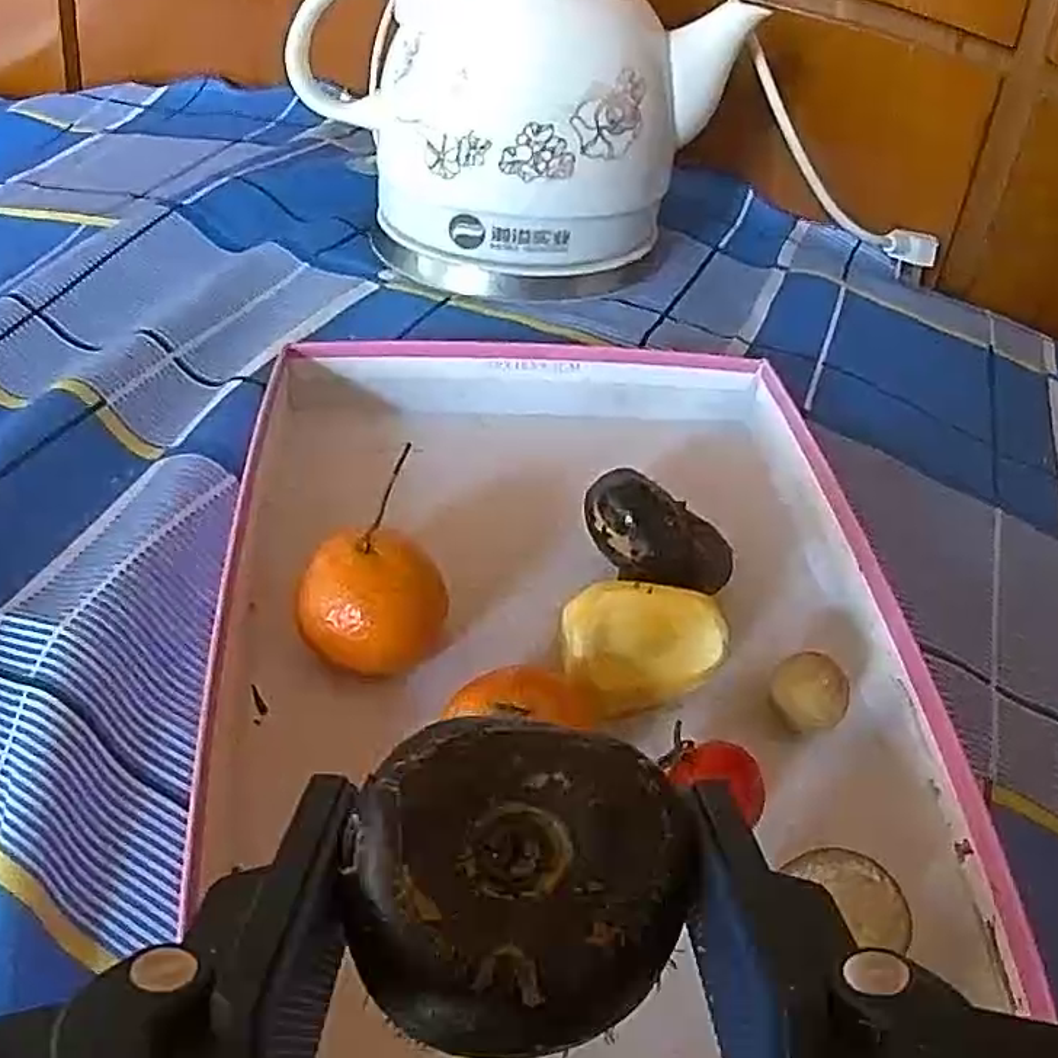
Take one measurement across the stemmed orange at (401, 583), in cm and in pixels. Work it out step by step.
Actual size: about 3.8 cm
Endpoints: (338, 529), (445, 621)
Apparent size = sqrt((445 - 338)^2 + (621 - 529)^2) = 141 px
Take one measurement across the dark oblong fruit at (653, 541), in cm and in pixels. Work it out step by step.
Actual size: about 4.9 cm
Endpoints: (586, 493), (721, 589)
Apparent size = sqrt((721 - 586)^2 + (589 - 493)^2) = 166 px
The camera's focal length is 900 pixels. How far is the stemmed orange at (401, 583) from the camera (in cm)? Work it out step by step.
Distance = focal length * actual size / apparent size = 900 * 3.8 / 141 = 24.3 cm
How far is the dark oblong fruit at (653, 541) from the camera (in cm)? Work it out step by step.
Distance = focal length * actual size / apparent size = 900 * 4.9 / 166 = 26.6 cm
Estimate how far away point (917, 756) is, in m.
0.227
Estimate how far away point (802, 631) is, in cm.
27.3
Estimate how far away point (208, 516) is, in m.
0.279
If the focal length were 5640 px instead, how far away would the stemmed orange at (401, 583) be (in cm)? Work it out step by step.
Distance = focal length * actual size / apparent size = 5640 * 3.8 / 141 = 152.0 cm
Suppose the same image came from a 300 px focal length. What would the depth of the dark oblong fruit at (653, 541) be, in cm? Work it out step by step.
Distance = focal length * actual size / apparent size = 300 * 4.9 / 166 = 8.9 cm
